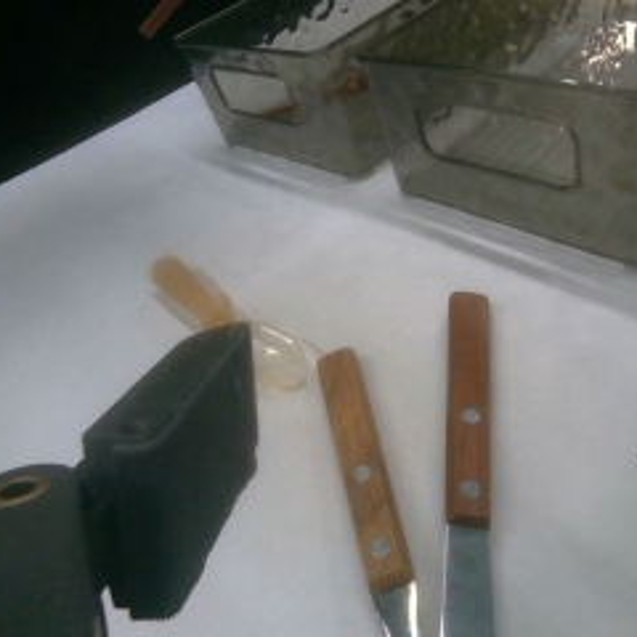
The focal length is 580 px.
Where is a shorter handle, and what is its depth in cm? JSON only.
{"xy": [386, 564], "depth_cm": 16.2}
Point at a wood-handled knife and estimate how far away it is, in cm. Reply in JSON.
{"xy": [468, 598], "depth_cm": 15.9}
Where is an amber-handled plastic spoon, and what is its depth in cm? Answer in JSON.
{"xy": [195, 293], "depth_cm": 29.3}
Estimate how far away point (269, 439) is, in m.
0.221
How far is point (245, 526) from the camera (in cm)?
19.6
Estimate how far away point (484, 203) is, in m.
0.275
